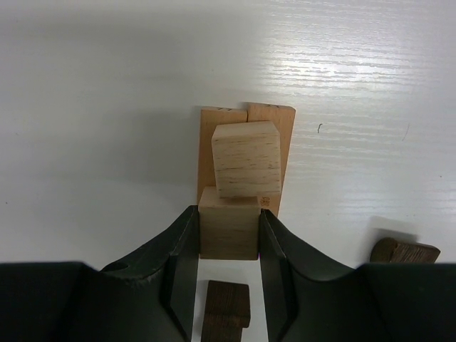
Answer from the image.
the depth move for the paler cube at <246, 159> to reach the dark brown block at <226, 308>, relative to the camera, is farther
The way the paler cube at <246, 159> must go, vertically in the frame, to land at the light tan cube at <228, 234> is down.
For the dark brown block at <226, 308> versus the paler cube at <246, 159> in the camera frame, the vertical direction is down.
